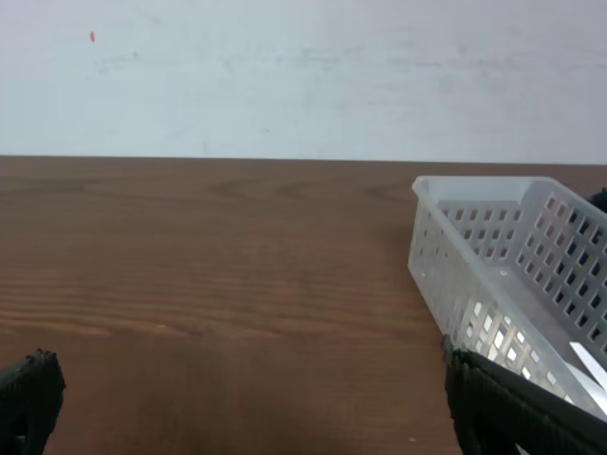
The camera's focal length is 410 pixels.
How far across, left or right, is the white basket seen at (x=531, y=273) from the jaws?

0.258 m to the right

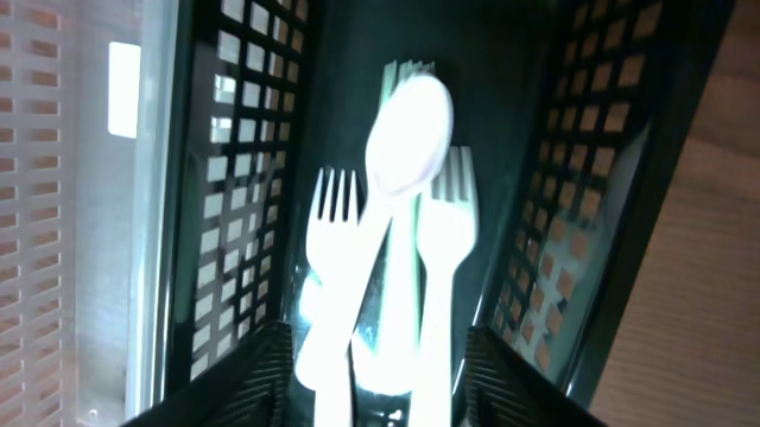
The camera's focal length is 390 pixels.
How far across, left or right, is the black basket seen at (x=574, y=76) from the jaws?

0.072 m to the right

